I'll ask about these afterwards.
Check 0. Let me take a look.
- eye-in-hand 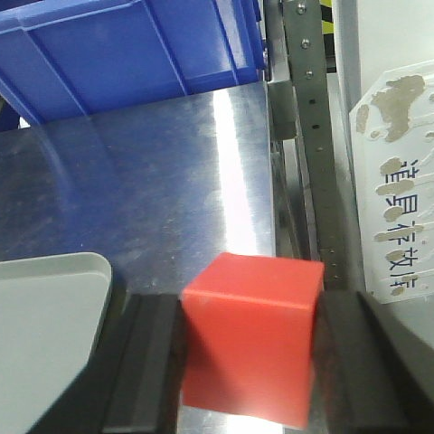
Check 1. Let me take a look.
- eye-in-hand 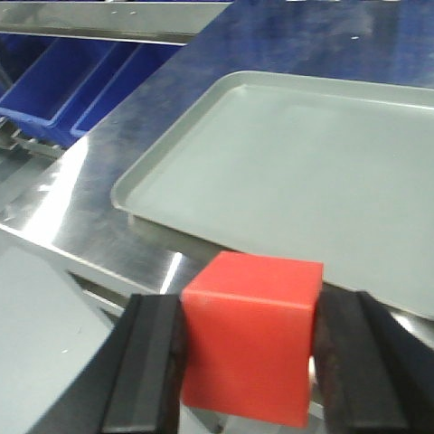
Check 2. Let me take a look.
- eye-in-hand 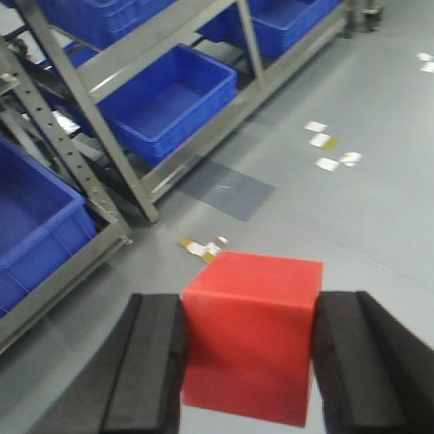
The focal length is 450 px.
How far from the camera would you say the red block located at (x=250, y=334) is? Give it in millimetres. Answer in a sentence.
The depth is 108 mm.
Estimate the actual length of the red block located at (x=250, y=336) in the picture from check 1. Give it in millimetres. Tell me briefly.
close to 45 mm
